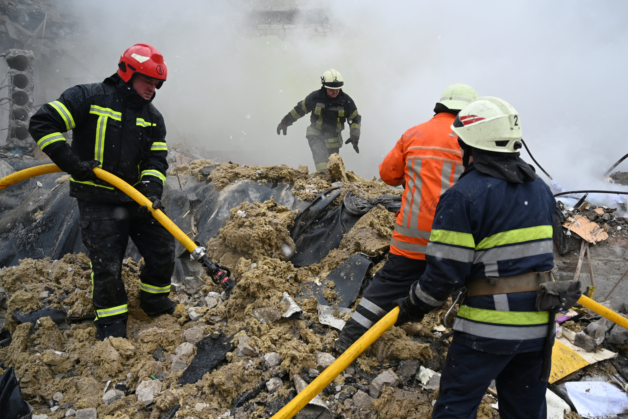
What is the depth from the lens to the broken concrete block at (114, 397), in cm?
248.0
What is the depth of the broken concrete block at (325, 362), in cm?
269.9
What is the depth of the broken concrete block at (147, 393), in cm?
248.2
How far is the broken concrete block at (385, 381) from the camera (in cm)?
256.1
